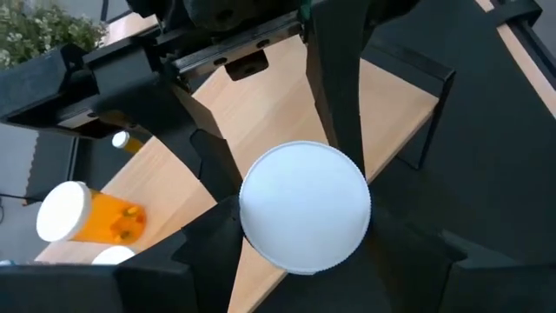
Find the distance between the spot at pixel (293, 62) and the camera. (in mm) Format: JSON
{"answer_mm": 264}

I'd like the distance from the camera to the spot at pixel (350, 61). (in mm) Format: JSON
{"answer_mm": 97}

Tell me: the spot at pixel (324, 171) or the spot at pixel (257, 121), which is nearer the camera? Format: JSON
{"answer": "spot at pixel (324, 171)"}

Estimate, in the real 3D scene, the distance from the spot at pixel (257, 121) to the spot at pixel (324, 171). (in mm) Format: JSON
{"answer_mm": 168}

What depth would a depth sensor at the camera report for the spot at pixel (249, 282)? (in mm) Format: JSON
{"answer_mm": 201}

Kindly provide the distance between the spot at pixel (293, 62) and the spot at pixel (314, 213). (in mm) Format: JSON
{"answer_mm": 206}

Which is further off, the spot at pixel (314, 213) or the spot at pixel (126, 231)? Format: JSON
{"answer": "spot at pixel (126, 231)"}

